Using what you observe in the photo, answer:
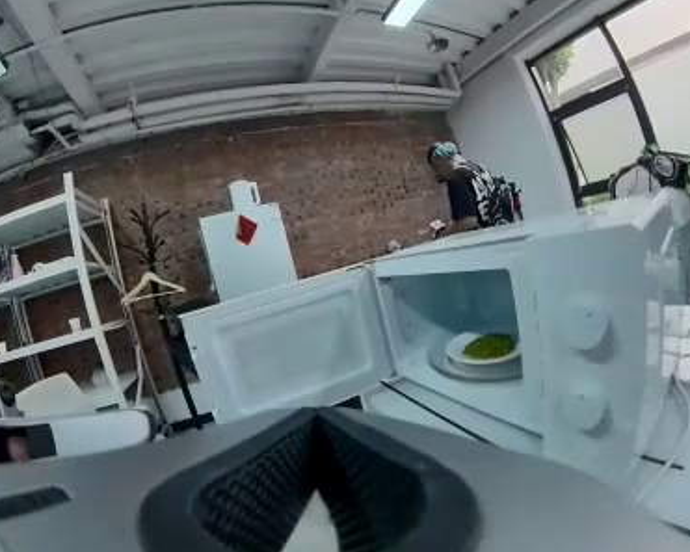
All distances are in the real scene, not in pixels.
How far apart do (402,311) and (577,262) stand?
0.350 m

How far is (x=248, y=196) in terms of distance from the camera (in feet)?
5.685

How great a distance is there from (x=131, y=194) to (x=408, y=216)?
2.568 meters

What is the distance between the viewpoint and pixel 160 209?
1.955 m

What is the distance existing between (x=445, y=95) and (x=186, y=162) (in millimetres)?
2686

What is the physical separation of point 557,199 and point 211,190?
3260mm

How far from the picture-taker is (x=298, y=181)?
95.17 inches

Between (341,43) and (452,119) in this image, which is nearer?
(341,43)

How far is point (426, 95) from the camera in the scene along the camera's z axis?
265.9 cm

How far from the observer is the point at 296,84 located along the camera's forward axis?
6.577ft

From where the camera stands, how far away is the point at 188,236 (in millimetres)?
2031

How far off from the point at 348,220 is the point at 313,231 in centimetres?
36.5

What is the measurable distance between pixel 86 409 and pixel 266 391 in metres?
1.389

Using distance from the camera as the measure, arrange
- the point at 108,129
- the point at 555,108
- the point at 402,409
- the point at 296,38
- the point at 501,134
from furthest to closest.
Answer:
the point at 501,134 > the point at 555,108 > the point at 296,38 > the point at 108,129 > the point at 402,409

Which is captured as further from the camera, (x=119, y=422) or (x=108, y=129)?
(x=108, y=129)

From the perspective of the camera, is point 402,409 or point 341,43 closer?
point 402,409

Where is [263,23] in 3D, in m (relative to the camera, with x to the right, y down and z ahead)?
(-0.556, -1.855, 1.589)

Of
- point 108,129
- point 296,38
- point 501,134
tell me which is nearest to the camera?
point 108,129

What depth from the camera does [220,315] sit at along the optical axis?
39.4 cm

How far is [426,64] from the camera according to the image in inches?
103.42

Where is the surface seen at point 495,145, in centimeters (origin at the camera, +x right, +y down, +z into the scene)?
(169.4, -144.0, 281.2)

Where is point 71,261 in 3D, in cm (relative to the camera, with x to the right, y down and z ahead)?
(-153.7, -8.9, 117.4)

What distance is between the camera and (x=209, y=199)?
2110 millimetres
